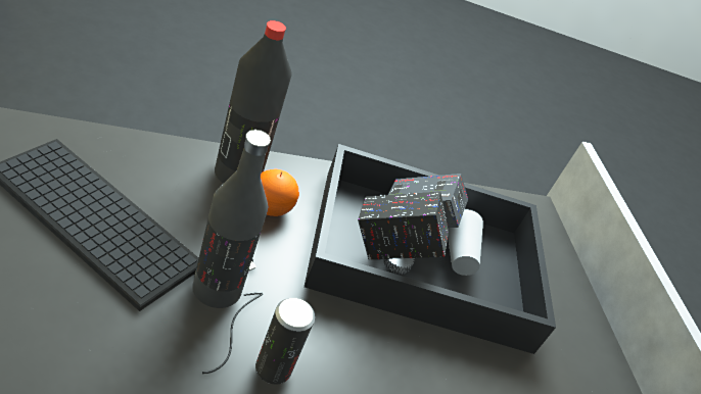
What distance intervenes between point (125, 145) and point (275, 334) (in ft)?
1.716

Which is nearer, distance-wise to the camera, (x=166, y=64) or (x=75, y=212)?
(x=75, y=212)

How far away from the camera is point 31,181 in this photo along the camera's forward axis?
107.2cm

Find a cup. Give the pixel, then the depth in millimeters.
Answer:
(466,243), 1208 millimeters

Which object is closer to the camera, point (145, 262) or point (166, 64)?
point (145, 262)

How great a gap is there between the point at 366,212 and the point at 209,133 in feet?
5.276

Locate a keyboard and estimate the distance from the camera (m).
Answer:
(96,222), 1.052 m

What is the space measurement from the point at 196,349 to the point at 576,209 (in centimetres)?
82.8

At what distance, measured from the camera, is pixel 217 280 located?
3.226ft

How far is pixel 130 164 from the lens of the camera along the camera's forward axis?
1189 mm

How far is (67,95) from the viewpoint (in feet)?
8.218

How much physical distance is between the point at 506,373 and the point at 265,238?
1.470 feet

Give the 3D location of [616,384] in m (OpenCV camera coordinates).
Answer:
(0.442, 0.311, 1.158)

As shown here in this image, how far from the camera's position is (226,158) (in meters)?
1.191

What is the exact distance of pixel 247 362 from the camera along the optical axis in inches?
38.31

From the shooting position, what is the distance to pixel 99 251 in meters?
1.014

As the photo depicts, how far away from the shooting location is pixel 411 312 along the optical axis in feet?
3.667

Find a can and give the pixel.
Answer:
(284, 340)

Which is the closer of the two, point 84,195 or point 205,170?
point 84,195

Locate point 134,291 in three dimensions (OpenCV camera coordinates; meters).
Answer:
(-0.311, 0.136, 0.982)
